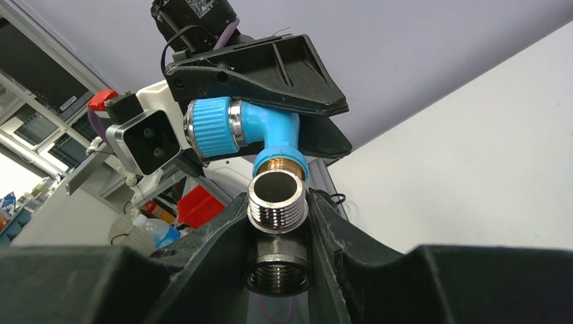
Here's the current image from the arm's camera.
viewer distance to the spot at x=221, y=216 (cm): 10.4
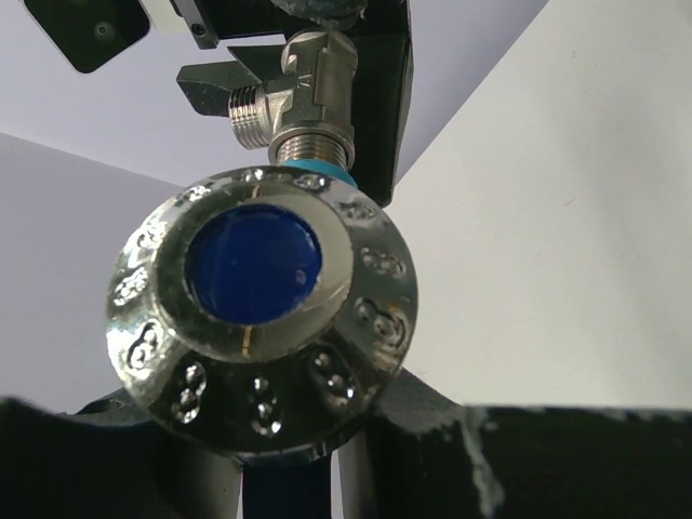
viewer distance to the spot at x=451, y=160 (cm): 77.8
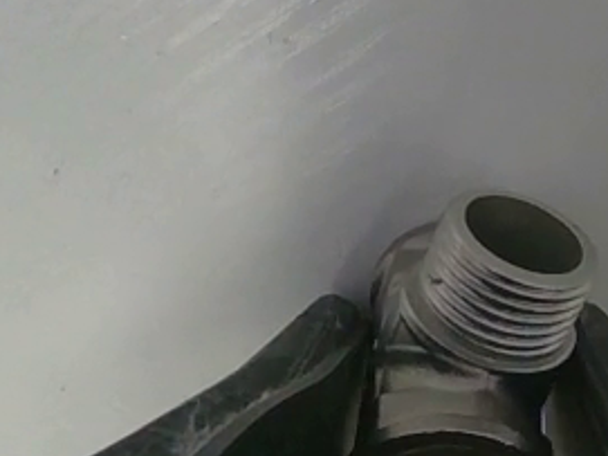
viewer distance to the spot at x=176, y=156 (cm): 13.8
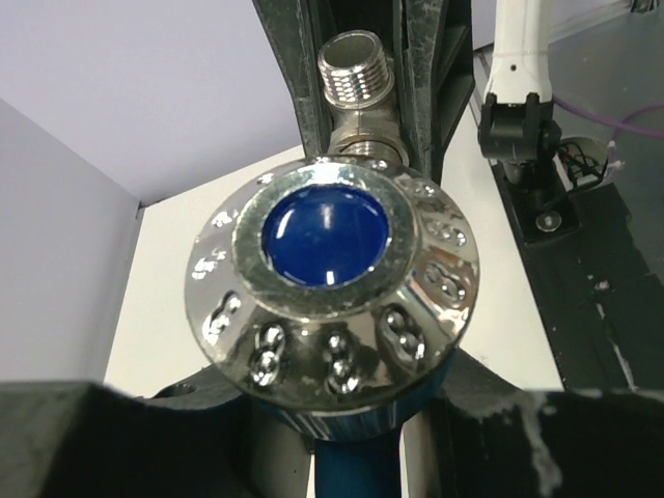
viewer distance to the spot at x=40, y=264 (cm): 78.5
